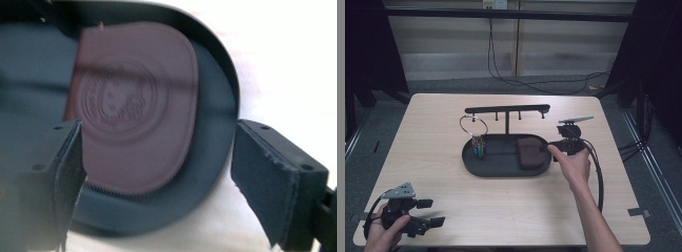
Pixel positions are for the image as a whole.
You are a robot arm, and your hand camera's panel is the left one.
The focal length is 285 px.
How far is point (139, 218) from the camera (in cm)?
18.0
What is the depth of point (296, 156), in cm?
7.5
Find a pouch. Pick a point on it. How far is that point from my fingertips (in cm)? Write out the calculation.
Where the fingertips would meet: pixel (155, 138), depth: about 11.2 cm
Pouch: pixel (137, 95), depth: about 17.8 cm
Ahead = object depth - fingertip depth = 17.8 - 11.2 = 6.6 cm
Right of the fingertips: about -0.6 cm
Down from the fingertips: about -2.3 cm
Total distance = sqrt(ahead^2 + right^2 + down^2) = sqrt(6.6^2 + (-0.6)^2 + (-2.3)^2) = 7.0 cm
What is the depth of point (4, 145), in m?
0.229
